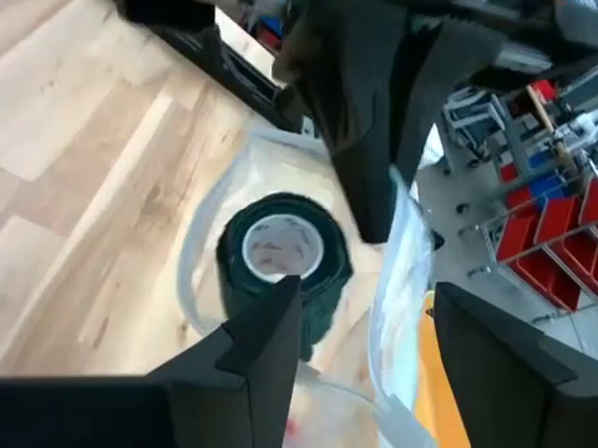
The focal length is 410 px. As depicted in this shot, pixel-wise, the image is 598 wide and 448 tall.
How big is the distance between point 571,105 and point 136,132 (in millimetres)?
4420

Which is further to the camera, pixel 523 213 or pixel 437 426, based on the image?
pixel 523 213

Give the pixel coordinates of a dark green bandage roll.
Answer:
(279, 249)

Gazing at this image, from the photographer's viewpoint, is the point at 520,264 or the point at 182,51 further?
the point at 520,264

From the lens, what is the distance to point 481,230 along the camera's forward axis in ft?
10.709

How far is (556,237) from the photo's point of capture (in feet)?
8.773

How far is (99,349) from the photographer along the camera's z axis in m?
0.351

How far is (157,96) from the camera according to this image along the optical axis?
1.740ft

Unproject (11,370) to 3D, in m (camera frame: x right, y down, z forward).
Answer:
(-0.207, 0.106, 0.308)

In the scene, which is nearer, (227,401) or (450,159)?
(227,401)

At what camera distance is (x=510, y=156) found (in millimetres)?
3529

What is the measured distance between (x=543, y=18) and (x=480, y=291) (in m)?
3.117

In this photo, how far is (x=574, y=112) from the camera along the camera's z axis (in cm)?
316.8

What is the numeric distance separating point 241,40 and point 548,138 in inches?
124.27

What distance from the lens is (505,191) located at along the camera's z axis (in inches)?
127.86

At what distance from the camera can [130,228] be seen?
42.0cm

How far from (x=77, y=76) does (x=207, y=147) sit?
0.524 feet

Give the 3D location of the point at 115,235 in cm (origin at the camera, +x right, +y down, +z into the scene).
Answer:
(-17.7, 1.2, 40.7)
